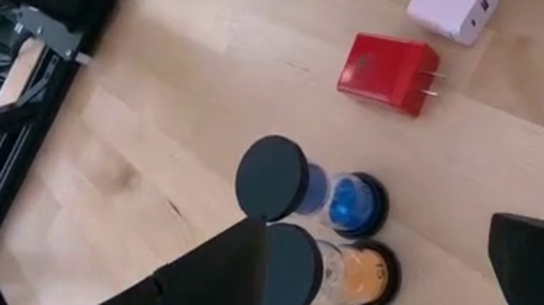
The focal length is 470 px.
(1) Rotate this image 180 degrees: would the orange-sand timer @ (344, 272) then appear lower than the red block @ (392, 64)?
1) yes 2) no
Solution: 2
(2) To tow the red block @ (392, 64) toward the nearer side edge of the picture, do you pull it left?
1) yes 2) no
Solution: 2
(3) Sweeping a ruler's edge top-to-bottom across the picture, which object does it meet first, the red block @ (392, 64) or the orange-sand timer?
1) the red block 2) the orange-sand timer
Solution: 1
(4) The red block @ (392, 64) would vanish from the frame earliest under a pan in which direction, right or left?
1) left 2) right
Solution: 1
